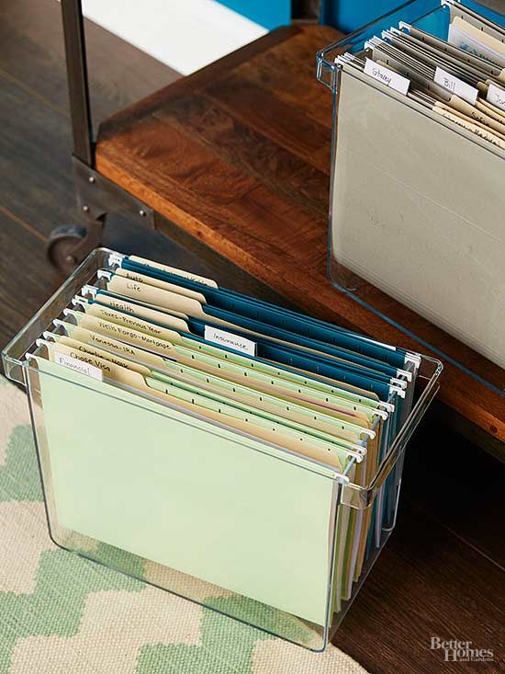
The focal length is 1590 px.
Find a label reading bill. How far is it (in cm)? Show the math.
Location: (456, 85)
Endpoints: (435, 72), (476, 99)
Size in pixels = √((476 − 435)² + (99 − 72)²) = 49 px
Actual size ≈ 4.5 cm
Distance = focal length × actual size / size in pixels = 1590 × 4.5 / 49 = 146.0 cm
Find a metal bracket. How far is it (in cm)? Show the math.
Location: (106, 197)
Endpoints: (73, 177), (155, 225)
Size in pixels = √((155 − 73)² + (225 − 177)²) = 95 px
Actual size ≈ 11.2 cm
Distance = focal length × actual size / size in pixels = 1590 × 11.2 / 95 = 187.5 cm
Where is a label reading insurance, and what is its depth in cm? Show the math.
Location: (230, 340)
Endpoints: (205, 331), (255, 350)
Size in pixels = √((255 − 205)² + (350 − 331)²) = 53 px
Actual size ≈ 5.2 cm
Distance = focal length × actual size / size in pixels = 1590 × 5.2 / 53 = 156.0 cm
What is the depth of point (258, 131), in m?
1.89
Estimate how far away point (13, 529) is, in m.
1.75
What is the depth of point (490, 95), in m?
1.45
